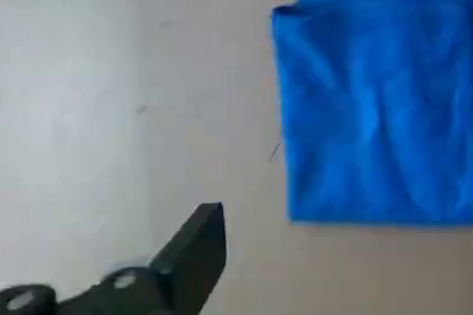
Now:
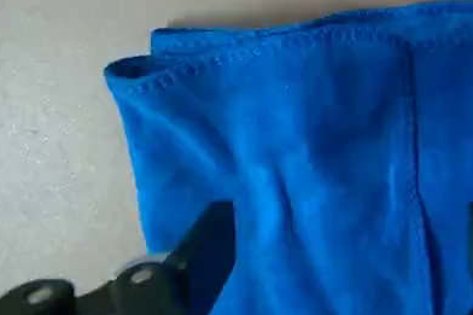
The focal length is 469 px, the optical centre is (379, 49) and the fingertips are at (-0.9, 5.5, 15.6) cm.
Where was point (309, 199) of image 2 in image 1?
[398, 113]
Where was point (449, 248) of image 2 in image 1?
out of view
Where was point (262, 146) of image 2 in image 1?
[369, 74]
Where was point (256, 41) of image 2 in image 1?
[372, 0]
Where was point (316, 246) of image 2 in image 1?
[400, 146]
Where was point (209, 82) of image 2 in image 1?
[337, 26]
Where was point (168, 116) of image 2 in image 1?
[307, 48]
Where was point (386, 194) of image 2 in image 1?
[452, 113]
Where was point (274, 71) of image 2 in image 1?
[383, 22]
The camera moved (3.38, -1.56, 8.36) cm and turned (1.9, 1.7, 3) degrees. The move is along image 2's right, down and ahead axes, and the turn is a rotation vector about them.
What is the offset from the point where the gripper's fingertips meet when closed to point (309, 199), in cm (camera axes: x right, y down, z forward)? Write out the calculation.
In image 1: (398, 113)
Lens distortion: small
Corrected for the turn = (398, 113) rotated by (-1.9, -1.7, -3) degrees = (388, 128)
Disparity in x = 388 - 309 = 79 px
Pixels from centre = 388 - 379 = 9 px
Depth = (focal length * move right - pixels from centre * move ahead) / disparity = (469 * 3.38 - 9 * 8.36) / 79 = (1585.22 - 75.24) / 79 = 1509.98 / 79 = 19.1 cm
Right of the camera = (x - centre x) * depth / focal length = (309 - 379) * 19.1 / 469 = -2.9 cm
Down from the camera = (y - centre y) * depth / focal length = (199 - 49) * 19.1 / 469 = 6.1 cm
Offset = (right, down, depth) - fingertips = (-2.9, 6.1, 19.1) - (-0.9, 5.5, 15.6) = (-2.0, 0.6, 3.5) cm
Between the fingers? no
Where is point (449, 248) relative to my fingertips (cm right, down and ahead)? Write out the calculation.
In image 1: out of view, so can't triangulate
Estimated depth ≈ 20.0 cm
Right of the camera = (x - centre x) * depth / focal length = (449 - 379) * 20.0 / 469 = 3.0 cm
Down from the camera = (y - centre y) * depth / focal length = (248 - 49) * 20.0 / 469 = 8.5 cm
Offset = (right, down, depth) - fingertips = (3.0, 8.5, 20.0) - (-0.9, 5.5, 15.6) = (3.9, 3.0, 4.4) cm
Between the fingers? no
